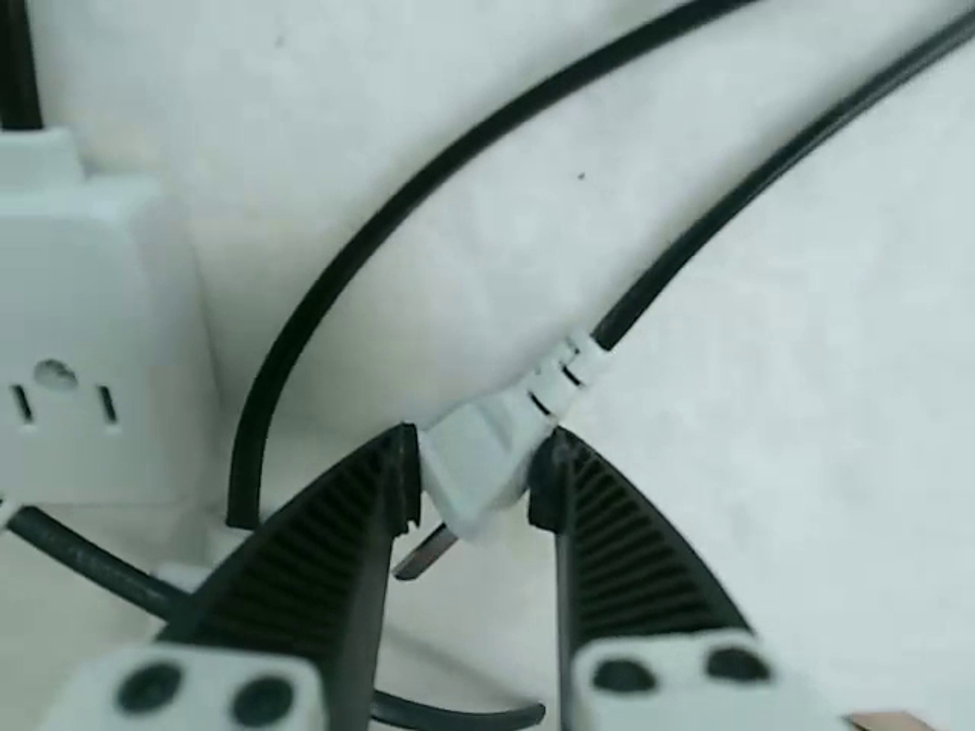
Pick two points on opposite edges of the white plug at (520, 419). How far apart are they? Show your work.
Real size ~ 4.2 cm
Opposite edges: (431, 498), (601, 350)
Apparent size = sqrt((601 - 431)**2 + (498 - 350)**2) = 225 px
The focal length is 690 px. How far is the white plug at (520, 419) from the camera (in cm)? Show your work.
Distance from the camera = focal length * real size / apparent size = 690 * 4.2 / 225 = 12.9 cm
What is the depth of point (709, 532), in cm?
14.4
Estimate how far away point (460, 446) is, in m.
0.12
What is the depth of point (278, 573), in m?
0.09
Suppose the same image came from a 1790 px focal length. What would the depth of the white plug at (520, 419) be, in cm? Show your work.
Distance from the camera = focal length * real size / apparent size = 1790 * 4.2 / 225 = 33.4 cm
